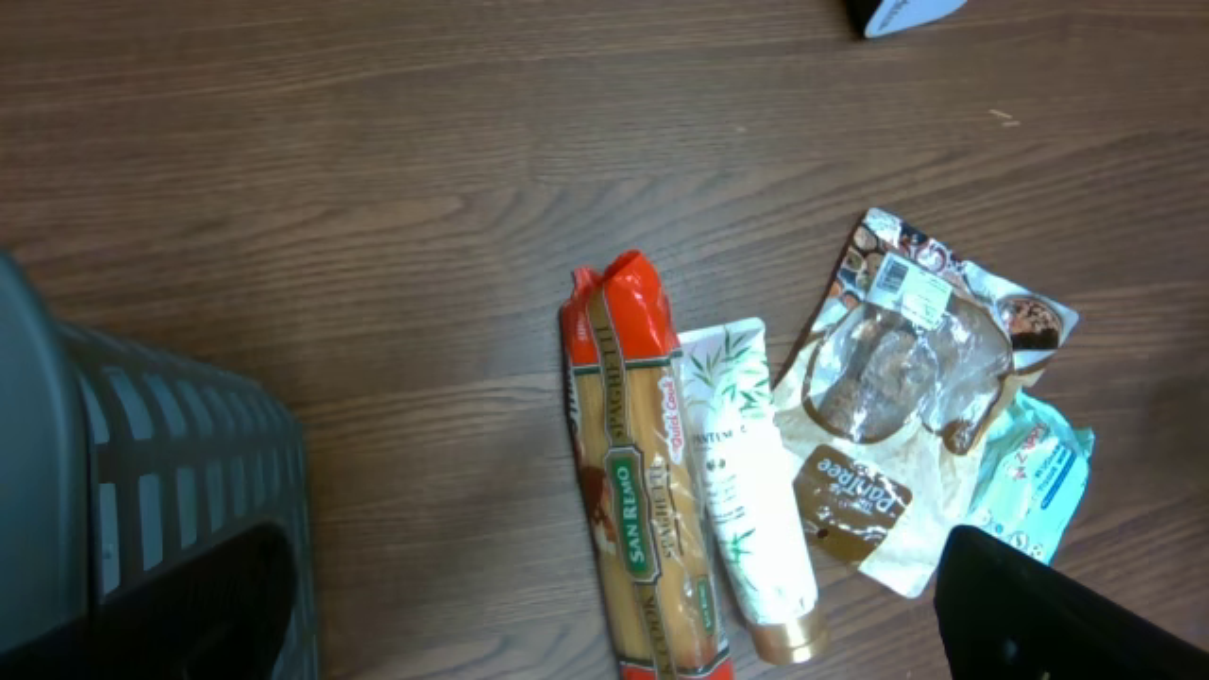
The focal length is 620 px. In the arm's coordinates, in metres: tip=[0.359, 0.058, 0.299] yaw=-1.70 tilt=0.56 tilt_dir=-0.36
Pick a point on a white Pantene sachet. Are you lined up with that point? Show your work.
White Pantene sachet: at (749, 461)
Spot straight below the gripper: (536, 436)
Offset right in the picture ≈ 0.122 m
Offset up in the picture ≈ -0.011 m
Picture right, in the arm's axes = (cos(yaw), sin(yaw)) = (cos(-1.70), sin(-1.70)) = (-0.129, -0.992)
Picture up, in the arm's axes = (-sin(yaw), cos(yaw)) = (0.992, -0.129)
Move = offset right · picture right + offset up · picture up = 0.122 · (-0.129, -0.992) + (-0.011) · (0.992, -0.129) = (-0.027, -0.120) m
Goal = tip + move = (0.359, 0.058) + (-0.027, -0.120) = (0.332, -0.062) m
Distance to move = √((-0.027)² + (-0.120)²) = 0.123 m
Lined up (within 0.02 m)? 0.123 ≥ 0.02, so no
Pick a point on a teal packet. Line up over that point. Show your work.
Teal packet: at (1034, 471)
Spot straight below the gripper: (536, 436)
Offset right in the picture ≈ 0.342 m
Offset up in the picture ≈ -0.023 m
Picture right, in the arm's axes = (cos(yaw), sin(yaw)) = (cos(-1.70), sin(-1.70)) = (-0.129, -0.992)
Picture up, in the arm's axes = (-sin(yaw), cos(yaw)) = (0.992, -0.129)
Move = offset right · picture right + offset up · picture up = 0.342 · (-0.129, -0.992) + (-0.023) · (0.992, -0.129) = (-0.067, -0.336) m
Goal = tip + move = (0.359, 0.058) + (-0.067, -0.336) = (0.292, -0.278) m
Distance to move = √((-0.067)² + (-0.336)²) = 0.343 m
Lined up already (within 0.02 m)? 0.343 ≥ 0.02, so no
